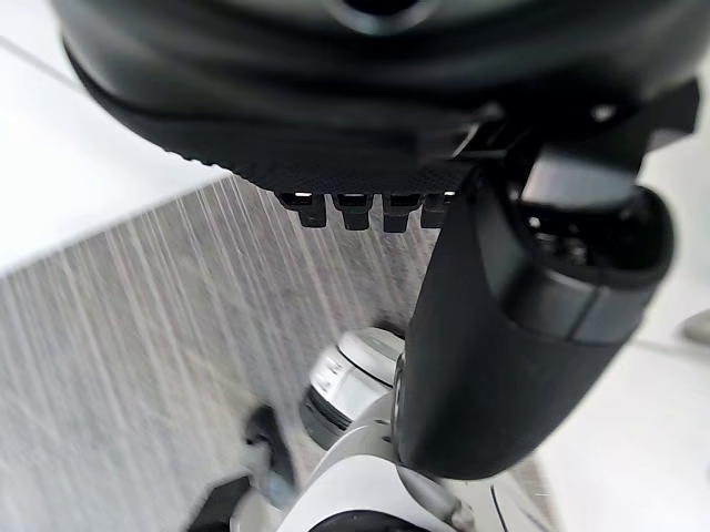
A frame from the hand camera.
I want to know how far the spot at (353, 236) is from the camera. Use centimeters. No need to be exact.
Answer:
About 63 cm
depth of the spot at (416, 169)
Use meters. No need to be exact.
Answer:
About 0.06 m
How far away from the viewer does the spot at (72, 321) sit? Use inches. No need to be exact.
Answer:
About 27 in
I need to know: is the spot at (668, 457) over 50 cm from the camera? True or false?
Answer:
False
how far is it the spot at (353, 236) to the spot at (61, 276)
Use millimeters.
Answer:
About 613 mm
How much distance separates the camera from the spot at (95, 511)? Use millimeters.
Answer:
About 685 mm
